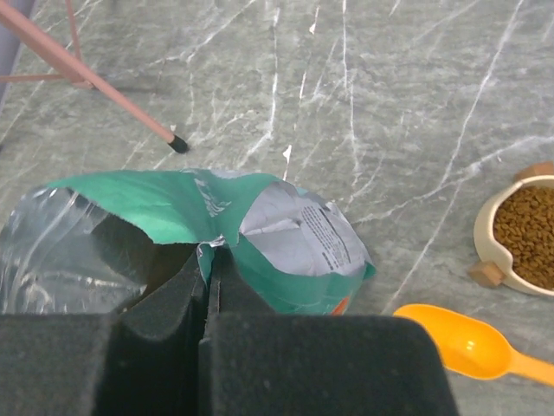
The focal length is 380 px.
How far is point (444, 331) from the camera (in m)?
0.40
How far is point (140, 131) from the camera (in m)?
0.58
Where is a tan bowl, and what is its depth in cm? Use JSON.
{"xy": [492, 272], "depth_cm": 39.9}
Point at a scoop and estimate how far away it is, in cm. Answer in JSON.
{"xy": [479, 355], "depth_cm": 39.7}
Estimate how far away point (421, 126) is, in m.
0.49
